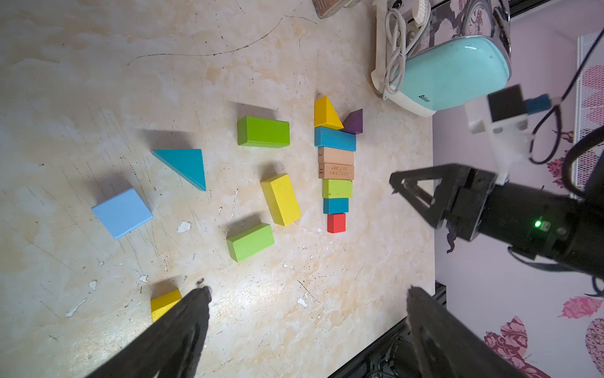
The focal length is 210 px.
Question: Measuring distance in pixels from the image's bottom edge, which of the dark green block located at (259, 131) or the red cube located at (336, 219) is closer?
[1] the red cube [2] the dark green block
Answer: 1

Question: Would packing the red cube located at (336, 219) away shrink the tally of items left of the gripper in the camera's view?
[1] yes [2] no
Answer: 2

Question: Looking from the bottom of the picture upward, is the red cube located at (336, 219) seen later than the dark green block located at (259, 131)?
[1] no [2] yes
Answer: 1

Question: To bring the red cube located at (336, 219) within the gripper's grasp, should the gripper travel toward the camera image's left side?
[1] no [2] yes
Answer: 1

